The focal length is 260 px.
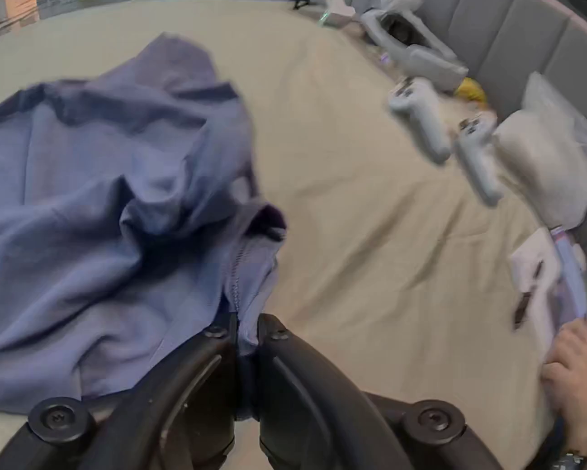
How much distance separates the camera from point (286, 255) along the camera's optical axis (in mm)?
137

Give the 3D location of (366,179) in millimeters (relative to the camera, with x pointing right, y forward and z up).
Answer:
(53, 177, 38)

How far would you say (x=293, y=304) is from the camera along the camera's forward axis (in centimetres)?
12.6

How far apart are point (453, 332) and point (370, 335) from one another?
0.199 feet

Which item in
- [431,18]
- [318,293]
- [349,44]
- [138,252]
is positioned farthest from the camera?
[431,18]

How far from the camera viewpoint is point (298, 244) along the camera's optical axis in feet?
0.46

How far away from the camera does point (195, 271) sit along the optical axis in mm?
113

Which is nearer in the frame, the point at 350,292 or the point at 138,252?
the point at 138,252

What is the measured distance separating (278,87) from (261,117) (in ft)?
0.20

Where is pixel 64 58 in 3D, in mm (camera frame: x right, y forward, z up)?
(-290, 181, 226)

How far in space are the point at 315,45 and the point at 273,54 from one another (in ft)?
0.35

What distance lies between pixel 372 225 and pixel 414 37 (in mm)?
554

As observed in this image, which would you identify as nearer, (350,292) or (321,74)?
(350,292)

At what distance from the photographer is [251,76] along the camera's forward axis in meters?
0.22

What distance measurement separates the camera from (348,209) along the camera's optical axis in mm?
158

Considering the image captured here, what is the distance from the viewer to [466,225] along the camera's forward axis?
18.6cm

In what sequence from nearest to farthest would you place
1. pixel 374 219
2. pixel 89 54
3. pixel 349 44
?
1. pixel 374 219
2. pixel 89 54
3. pixel 349 44

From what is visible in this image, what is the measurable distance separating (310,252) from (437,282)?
0.09 metres

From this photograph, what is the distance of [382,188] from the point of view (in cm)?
17.7

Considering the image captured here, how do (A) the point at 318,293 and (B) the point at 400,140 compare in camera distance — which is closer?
(A) the point at 318,293

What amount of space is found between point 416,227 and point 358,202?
0.05 m

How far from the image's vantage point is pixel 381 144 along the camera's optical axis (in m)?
0.21

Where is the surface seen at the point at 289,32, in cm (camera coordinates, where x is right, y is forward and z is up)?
(0.6, 33.0, 32.5)
